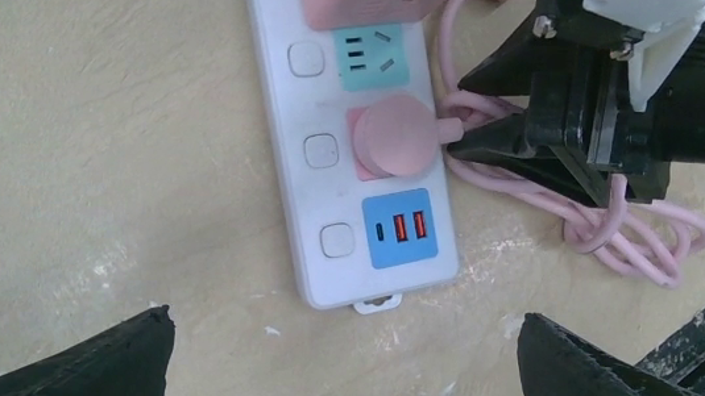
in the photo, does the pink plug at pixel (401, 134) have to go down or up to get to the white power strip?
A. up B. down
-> B
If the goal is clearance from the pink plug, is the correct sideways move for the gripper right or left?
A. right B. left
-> B
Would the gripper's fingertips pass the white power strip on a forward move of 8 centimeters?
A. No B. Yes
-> A
